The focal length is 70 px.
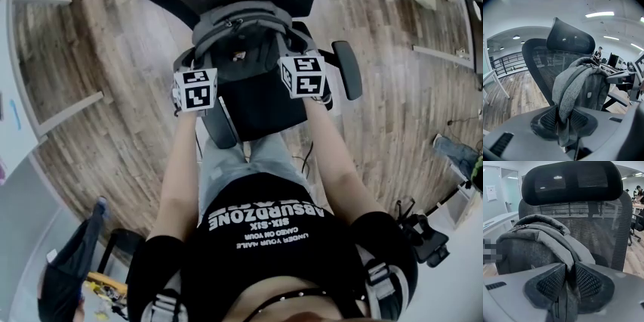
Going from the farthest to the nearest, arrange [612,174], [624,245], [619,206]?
1. [624,245]
2. [619,206]
3. [612,174]

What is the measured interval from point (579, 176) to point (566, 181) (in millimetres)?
52

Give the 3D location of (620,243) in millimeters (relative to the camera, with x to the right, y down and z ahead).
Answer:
(236, 16, 234)

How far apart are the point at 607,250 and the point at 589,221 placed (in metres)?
0.143

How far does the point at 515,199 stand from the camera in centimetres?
245.4

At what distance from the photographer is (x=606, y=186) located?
15.6 cm

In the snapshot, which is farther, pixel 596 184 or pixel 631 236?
pixel 631 236

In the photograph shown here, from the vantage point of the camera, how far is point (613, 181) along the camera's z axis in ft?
0.436

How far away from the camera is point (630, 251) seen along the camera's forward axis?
3.369 ft

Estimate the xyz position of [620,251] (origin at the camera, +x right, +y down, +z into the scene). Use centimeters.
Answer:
(24.4, 5.1, 24.1)

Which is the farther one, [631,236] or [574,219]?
[631,236]

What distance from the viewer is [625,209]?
0.637 feet

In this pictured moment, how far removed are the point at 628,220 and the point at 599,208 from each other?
142mm

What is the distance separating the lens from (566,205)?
9.66 inches

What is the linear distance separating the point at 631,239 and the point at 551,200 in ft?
6.566

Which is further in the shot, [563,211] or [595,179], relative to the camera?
[563,211]

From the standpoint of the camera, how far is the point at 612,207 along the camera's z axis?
0.670 ft

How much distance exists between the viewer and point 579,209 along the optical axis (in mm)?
239

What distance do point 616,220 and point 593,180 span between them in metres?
0.174

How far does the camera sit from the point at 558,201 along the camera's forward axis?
238mm

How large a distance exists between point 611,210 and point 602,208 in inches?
1.53

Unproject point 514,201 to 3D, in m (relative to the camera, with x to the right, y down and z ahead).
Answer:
(-2.258, -1.680, 2.448)

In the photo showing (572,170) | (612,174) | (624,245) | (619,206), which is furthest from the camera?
(624,245)
